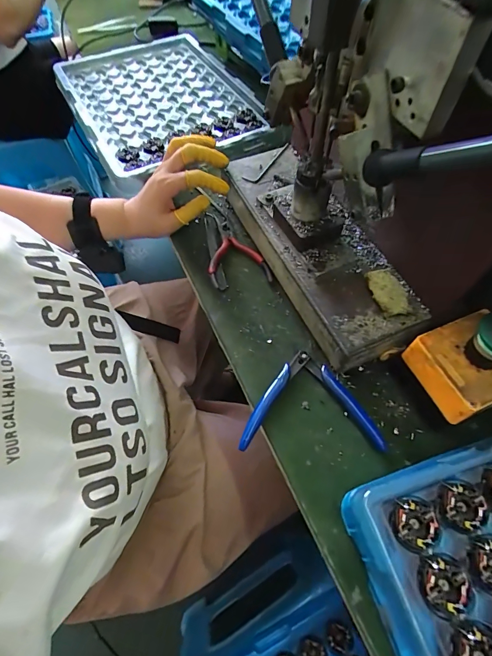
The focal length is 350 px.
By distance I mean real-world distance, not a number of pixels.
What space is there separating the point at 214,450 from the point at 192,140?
1.335 ft

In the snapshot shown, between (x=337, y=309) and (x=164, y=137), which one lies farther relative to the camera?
(x=164, y=137)

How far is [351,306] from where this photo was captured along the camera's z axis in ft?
1.069

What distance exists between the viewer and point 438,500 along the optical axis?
0.265m

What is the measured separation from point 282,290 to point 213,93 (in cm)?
45.8

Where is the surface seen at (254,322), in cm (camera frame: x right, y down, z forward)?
(0.9, -0.6, 37.9)

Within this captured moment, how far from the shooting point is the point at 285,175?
42.6 centimetres

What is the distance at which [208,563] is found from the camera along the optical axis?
0.454 m

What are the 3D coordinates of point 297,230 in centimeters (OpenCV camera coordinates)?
(5.0, -9.4, 33.8)

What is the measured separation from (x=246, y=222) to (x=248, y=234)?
0.050 ft

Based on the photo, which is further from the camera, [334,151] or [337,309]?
[337,309]

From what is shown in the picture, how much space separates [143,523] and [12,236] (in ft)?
1.152

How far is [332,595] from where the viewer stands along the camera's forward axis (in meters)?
0.475

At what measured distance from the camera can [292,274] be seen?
0.353m

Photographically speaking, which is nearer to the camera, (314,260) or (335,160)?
(335,160)

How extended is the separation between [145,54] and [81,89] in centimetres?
16.1

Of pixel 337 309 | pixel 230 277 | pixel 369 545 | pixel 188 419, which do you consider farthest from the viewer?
pixel 188 419

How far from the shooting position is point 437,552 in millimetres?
249

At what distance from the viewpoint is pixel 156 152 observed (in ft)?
1.715

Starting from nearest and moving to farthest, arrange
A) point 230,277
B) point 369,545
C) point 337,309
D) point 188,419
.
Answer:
1. point 369,545
2. point 337,309
3. point 230,277
4. point 188,419

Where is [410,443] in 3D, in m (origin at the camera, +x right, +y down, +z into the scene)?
(0.147, 0.103, 0.314)

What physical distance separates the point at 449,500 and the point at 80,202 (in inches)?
19.54

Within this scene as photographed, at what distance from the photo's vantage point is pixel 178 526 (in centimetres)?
43.6
